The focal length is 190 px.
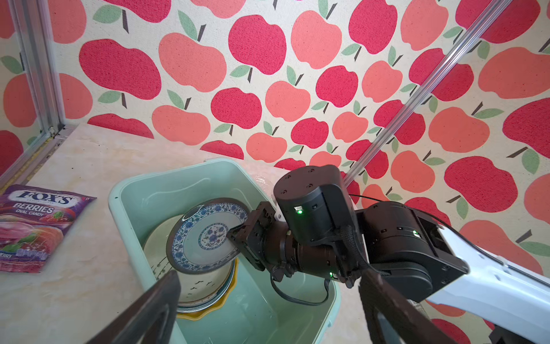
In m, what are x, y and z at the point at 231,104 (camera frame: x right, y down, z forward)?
(-0.140, -0.214, 0.685)

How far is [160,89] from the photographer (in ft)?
1.956

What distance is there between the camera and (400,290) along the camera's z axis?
16.6cm

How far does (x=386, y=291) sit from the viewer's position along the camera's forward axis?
0.249ft

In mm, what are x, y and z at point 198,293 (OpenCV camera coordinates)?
(-139, 223, 368)

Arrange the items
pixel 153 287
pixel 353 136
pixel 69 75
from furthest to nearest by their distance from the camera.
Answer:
1. pixel 353 136
2. pixel 69 75
3. pixel 153 287

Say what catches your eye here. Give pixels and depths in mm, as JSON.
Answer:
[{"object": "bin", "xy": [125, 202], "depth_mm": 302}]

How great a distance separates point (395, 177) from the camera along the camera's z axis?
880 mm

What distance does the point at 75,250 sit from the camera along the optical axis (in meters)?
0.371

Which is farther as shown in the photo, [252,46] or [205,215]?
[252,46]

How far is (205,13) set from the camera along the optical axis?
1.688ft

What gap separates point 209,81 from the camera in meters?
0.620

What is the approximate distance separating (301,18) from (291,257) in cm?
63.7

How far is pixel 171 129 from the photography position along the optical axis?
0.681 meters

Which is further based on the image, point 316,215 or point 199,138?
point 199,138

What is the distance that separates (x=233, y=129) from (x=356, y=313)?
684 mm

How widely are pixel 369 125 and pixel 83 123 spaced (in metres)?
1.090

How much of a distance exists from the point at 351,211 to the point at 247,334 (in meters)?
0.376
